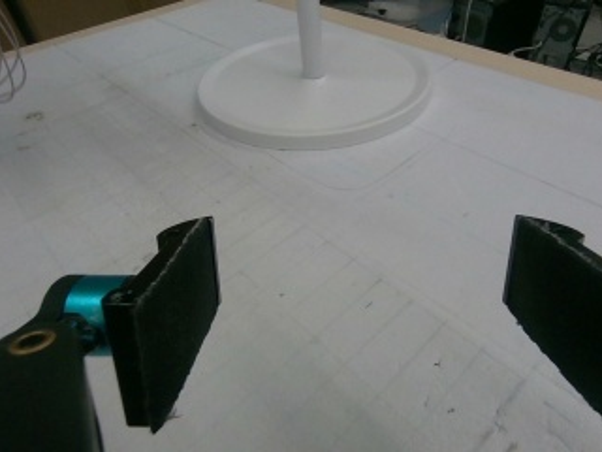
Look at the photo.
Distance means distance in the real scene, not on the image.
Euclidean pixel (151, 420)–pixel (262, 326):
131 mm.
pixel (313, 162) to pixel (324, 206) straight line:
48 mm.
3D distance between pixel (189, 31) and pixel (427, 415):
514 mm.
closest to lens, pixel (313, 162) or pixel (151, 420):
Pixel (151, 420).
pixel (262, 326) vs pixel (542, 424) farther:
Pixel (262, 326).
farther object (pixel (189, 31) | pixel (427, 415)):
Pixel (189, 31).
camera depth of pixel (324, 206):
258 mm.
